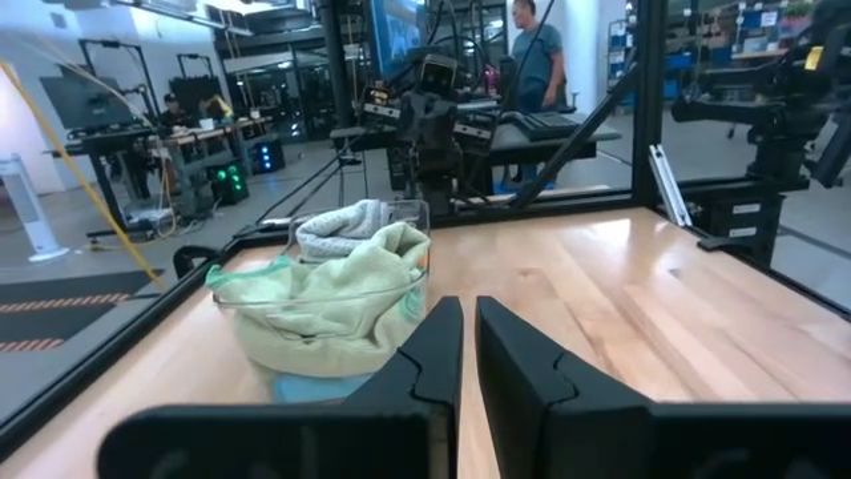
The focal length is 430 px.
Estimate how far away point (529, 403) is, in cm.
6.5
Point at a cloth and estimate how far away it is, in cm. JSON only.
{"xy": [333, 233], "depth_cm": 45.0}
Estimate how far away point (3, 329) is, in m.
2.524
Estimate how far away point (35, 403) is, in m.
0.379
